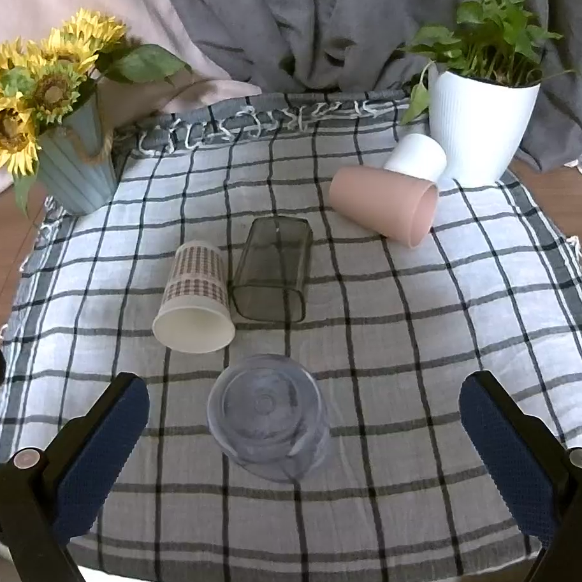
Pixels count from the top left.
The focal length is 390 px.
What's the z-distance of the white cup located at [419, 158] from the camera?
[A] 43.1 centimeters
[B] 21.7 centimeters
[A]

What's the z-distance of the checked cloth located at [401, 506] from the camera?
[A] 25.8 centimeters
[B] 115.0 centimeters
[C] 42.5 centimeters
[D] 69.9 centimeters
[A]

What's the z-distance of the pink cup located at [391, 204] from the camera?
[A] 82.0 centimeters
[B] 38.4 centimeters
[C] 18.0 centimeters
[B]

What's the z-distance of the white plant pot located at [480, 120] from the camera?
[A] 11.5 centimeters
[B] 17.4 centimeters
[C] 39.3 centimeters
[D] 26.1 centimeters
[C]

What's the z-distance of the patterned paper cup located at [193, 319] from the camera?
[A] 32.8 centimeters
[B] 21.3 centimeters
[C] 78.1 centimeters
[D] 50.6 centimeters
[A]

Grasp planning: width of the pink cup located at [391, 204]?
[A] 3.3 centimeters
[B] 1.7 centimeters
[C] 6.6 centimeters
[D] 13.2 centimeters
[C]

